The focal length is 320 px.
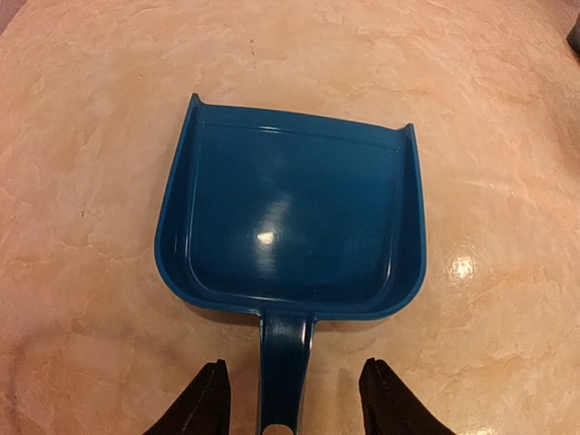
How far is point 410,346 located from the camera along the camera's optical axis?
0.454ft

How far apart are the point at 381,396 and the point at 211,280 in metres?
0.09

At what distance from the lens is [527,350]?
139mm

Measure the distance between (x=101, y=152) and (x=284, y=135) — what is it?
10.6 cm

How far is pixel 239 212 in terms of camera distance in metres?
0.15

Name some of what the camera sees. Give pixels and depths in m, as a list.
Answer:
- dustpan (290,217): 0.151 m

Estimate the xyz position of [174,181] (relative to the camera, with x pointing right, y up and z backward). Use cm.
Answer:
(-5.2, 1.6, -13.7)

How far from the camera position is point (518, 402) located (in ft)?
0.42

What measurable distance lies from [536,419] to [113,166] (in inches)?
11.38

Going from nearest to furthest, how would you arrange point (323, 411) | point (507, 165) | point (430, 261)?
point (323, 411), point (430, 261), point (507, 165)

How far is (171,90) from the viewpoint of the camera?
0.586 feet

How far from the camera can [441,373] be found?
13.4 centimetres

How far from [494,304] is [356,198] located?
0.10 metres

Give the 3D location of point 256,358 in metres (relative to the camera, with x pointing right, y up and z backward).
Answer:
(-0.015, -0.062, -0.133)

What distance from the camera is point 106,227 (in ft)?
0.48

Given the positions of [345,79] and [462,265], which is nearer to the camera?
[462,265]

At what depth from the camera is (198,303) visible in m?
0.12

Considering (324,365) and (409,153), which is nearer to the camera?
(324,365)
